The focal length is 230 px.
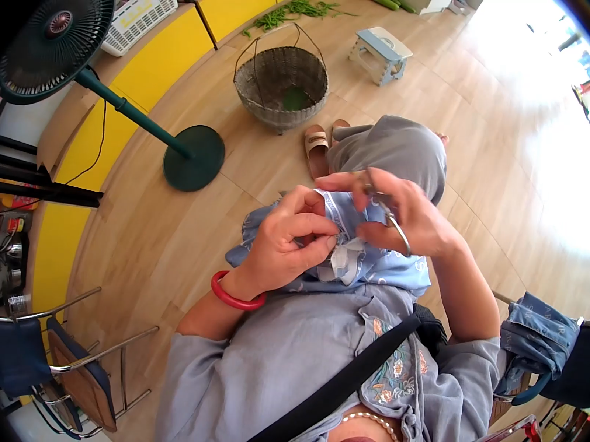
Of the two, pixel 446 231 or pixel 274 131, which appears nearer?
pixel 446 231

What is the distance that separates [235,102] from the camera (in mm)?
912

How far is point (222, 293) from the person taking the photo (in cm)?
25.1

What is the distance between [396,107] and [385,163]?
81.8 centimetres

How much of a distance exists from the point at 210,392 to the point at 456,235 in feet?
1.013

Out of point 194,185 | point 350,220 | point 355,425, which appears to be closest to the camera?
point 355,425

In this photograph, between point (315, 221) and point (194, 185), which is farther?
point (194, 185)

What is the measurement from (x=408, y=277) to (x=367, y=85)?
968 mm

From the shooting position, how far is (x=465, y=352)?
0.200 meters

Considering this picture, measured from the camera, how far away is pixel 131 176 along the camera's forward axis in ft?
2.944

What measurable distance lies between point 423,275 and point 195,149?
35.82 inches

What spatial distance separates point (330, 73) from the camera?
929 millimetres

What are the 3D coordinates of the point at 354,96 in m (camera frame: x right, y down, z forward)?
(0.269, -0.586, 0.909)

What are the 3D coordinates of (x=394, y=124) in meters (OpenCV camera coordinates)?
(0.172, -0.173, 0.344)

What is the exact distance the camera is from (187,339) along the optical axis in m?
0.270

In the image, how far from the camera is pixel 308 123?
909 millimetres

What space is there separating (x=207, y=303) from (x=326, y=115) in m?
0.880

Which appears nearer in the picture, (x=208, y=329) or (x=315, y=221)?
(x=315, y=221)

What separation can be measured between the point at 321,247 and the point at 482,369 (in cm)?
26.8

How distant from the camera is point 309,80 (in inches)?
33.62

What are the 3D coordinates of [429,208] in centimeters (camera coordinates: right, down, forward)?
(12.2, -1.3, 17.9)

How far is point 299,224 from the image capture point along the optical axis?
8.28 inches

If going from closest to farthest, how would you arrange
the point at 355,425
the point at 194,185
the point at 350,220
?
the point at 355,425
the point at 350,220
the point at 194,185
